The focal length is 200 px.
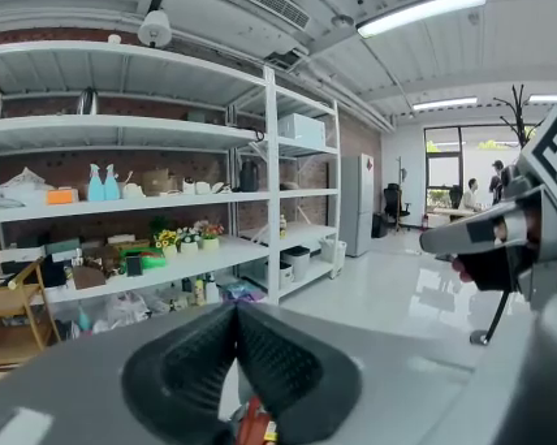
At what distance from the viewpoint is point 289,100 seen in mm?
1555

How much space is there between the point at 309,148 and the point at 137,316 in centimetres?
183.9

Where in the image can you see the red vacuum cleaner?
(251,444)

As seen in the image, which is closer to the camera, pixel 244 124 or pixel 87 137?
pixel 87 137

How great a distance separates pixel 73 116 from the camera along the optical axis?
0.489 metres

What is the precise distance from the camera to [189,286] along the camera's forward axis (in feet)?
4.572

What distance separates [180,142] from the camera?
47.93 inches

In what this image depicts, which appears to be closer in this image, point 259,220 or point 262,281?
point 262,281

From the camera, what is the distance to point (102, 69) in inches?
26.23

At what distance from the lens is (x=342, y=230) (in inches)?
114.68

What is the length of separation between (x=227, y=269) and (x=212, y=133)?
4.352 ft

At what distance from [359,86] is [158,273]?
4.059 metres

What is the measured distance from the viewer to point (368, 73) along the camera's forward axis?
2.611 metres

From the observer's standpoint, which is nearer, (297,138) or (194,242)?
(194,242)

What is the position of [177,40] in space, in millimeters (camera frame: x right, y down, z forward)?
(-830, -1668, 1224)

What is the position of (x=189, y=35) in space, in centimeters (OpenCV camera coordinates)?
(-67.7, -161.1, 116.2)

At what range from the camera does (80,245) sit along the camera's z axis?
80.9 centimetres

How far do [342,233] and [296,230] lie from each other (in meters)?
1.177
